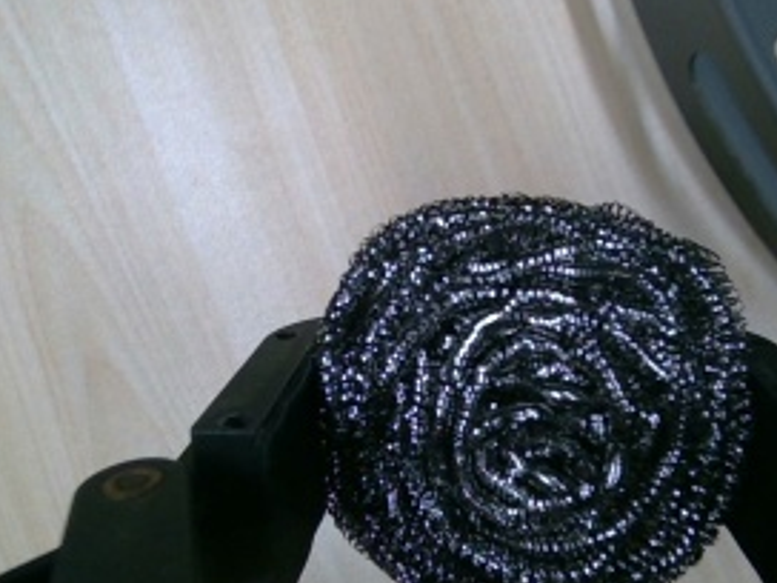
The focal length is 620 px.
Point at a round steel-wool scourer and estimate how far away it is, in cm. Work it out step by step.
Location: (532, 335)
Opposite edges: (327, 412), (747, 412)
Size in the image = 747 - 327 = 420 px
True size ≈ 4.8 cm
Depth = focal length * true size / size in the image = 620 * 4.8 / 420 = 7.1 cm
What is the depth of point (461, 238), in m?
0.07
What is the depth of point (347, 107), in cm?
15.9
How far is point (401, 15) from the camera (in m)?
0.16
